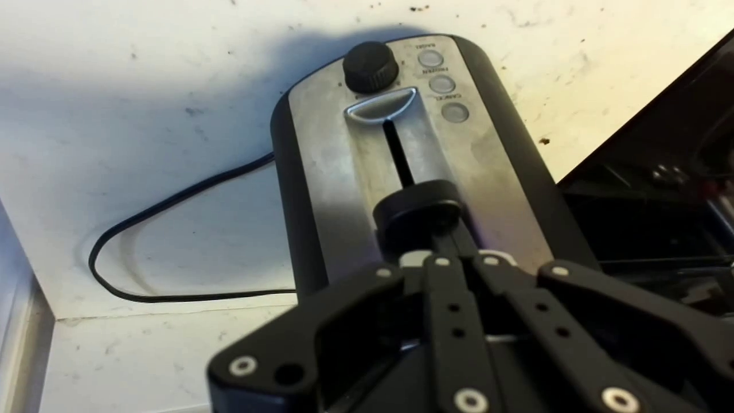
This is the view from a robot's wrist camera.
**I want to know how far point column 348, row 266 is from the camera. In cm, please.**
approx. 17.8 centimetres

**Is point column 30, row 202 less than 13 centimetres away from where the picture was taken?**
no

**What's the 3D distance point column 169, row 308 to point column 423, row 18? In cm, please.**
approx. 42.7 centimetres

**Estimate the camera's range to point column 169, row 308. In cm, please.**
approx. 49.2 centimetres

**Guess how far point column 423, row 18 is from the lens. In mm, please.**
approx. 248 millimetres

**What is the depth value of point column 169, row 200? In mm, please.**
approx. 330 millimetres

